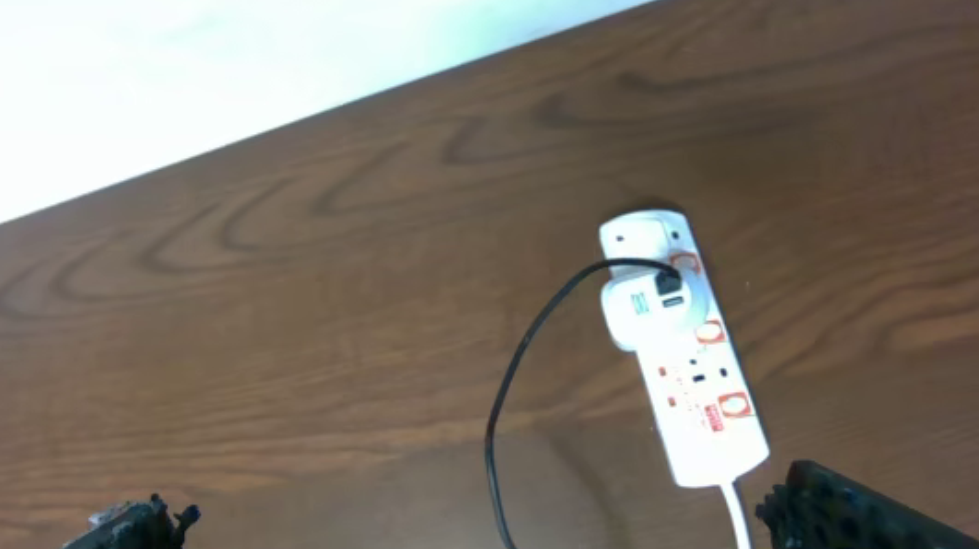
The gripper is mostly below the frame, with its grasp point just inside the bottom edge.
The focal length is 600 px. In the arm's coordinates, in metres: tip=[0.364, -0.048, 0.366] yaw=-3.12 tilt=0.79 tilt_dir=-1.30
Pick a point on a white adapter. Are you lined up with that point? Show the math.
White adapter: at (664, 317)
Going straight down, the gripper lands at: (582, 524)
Error right in the image ≈ 0.067 m
Error up in the image ≈ 0.135 m
Image right, in the arm's axes = (cos(yaw), sin(yaw)) = (cos(-3.12), sin(-3.12)) = (-1.000, -0.022)
Image up, in the arm's axes = (-sin(yaw), cos(yaw)) = (0.022, -1.000)
Move = error right × image right + error up × image up = 0.067 × (-1.000, -0.022) + 0.135 × (0.022, -1.000) = (-0.064, -0.136) m
Goal = tip + move = (0.364, -0.048) + (-0.064, -0.136) = (0.300, -0.184) m
Distance to move = √((-0.064)² + (-0.136)²) = 0.150 m
Lined up (within 0.02 m)? 0.150 ≥ 0.02, so no
